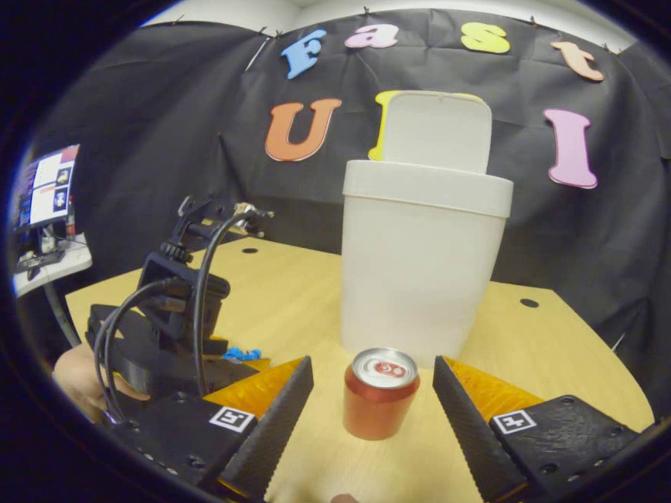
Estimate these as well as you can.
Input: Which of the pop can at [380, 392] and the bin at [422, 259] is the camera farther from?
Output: the bin
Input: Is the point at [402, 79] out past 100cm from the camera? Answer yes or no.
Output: no
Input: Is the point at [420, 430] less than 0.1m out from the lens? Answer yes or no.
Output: no
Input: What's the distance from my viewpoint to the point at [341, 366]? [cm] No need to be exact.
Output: ~31cm
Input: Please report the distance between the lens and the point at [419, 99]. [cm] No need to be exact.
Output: ~35cm
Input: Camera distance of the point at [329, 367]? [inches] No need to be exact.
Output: ~12in
